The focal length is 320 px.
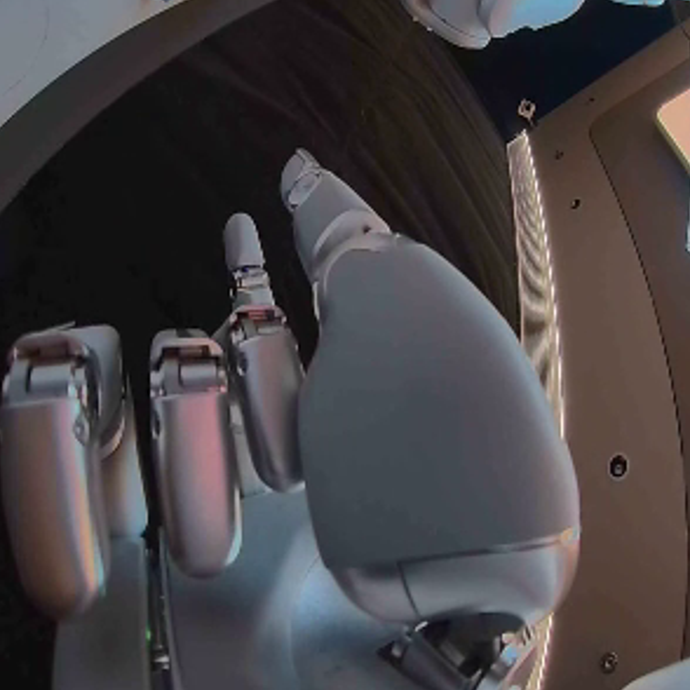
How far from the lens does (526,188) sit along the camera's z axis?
90.71 inches

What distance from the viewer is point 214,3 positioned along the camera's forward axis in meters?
0.312

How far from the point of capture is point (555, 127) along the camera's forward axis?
2.216 meters

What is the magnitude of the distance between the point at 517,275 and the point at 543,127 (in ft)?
4.481

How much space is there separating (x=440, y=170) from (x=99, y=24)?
1.443 m

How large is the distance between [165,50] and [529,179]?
9.339ft

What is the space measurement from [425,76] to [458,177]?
1.687ft

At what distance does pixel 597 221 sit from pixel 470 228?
105.3 cm

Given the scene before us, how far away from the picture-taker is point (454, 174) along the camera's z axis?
1.491 meters

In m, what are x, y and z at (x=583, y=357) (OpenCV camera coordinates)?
(1.334, 0.092, 1.501)

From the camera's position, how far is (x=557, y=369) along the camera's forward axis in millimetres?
1616

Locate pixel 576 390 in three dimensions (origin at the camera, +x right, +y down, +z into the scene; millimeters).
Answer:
(1257, 229, 1473)

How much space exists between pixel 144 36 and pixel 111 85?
0.058 meters

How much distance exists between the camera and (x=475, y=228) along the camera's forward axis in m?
1.578

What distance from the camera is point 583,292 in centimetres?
162.4

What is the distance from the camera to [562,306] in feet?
5.647

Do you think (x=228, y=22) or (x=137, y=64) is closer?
(x=137, y=64)

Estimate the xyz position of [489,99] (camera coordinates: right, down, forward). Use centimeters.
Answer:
(137.2, -175.8, 238.1)

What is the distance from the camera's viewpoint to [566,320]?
5.451 feet
